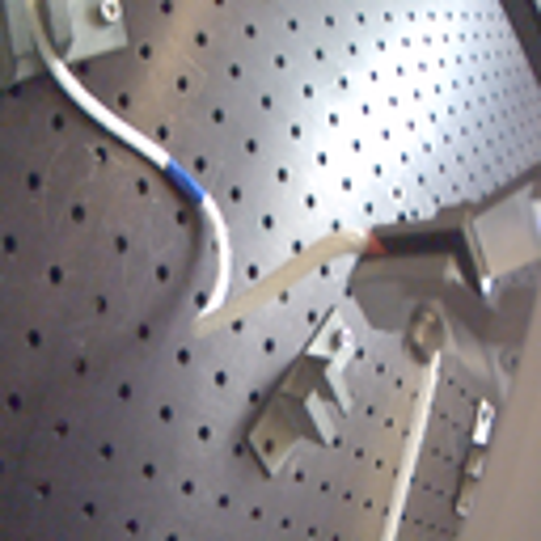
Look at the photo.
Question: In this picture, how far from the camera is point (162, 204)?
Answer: 22.1 centimetres

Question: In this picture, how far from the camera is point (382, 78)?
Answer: 32.0 centimetres

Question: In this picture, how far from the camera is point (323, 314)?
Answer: 28.4 centimetres

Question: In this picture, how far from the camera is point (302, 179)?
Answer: 27.4 centimetres

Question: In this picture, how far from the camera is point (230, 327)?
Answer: 24.3 centimetres

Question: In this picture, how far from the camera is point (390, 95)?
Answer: 32.7 centimetres

